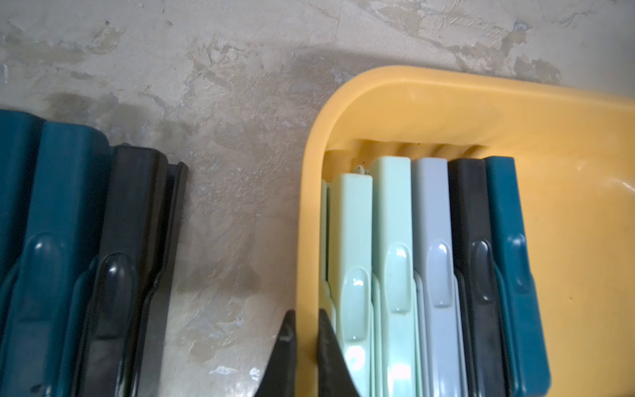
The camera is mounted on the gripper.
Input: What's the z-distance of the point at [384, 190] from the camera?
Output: 12.6 cm
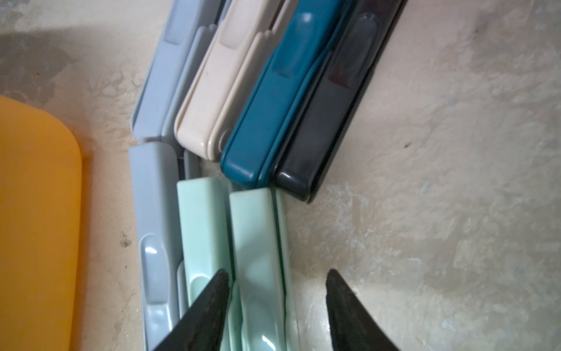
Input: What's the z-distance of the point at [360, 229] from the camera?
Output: 12.5 cm
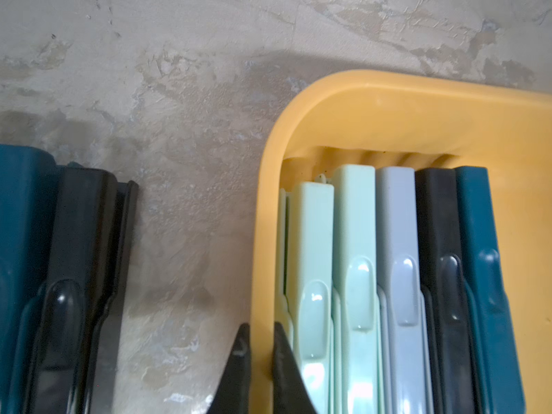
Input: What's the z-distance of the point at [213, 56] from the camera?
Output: 15.9 cm
